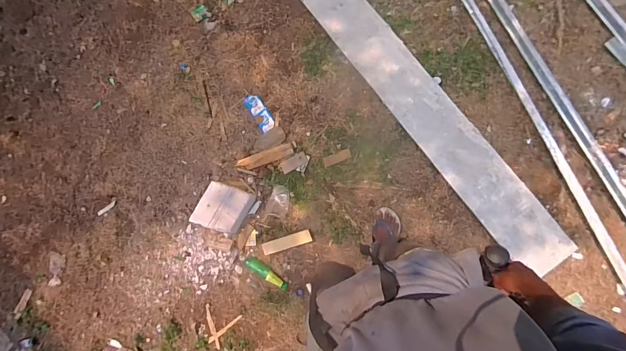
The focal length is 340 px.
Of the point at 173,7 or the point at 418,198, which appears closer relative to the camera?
the point at 418,198

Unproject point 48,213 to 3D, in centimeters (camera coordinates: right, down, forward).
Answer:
(-131.3, 19.0, 166.1)

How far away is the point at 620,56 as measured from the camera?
1.290m

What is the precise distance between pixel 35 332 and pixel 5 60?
1.411m

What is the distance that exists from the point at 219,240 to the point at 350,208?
635mm

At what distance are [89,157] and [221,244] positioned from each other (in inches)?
32.48

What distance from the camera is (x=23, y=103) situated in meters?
1.759

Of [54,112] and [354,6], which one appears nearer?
[354,6]

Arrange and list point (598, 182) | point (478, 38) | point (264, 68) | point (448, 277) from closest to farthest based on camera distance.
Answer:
point (448, 277)
point (598, 182)
point (478, 38)
point (264, 68)

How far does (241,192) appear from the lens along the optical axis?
4.900 ft

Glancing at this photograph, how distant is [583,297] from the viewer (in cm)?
119.3

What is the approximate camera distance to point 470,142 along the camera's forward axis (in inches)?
52.13

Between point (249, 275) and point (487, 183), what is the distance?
107.3 cm

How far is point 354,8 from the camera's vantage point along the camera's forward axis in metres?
1.431

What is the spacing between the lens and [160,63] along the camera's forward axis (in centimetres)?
164.7

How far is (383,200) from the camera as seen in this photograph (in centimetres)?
137.9

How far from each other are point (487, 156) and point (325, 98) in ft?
2.309

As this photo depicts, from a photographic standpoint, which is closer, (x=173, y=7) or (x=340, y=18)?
(x=340, y=18)

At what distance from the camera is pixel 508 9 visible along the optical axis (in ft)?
4.375

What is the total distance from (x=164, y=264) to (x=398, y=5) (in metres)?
1.589

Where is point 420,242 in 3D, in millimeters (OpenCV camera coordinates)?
(427, 266, 1333)

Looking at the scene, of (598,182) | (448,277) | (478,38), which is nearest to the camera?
(448,277)

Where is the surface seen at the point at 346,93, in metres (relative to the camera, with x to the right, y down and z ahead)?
(0.149, -0.364, 1.478)
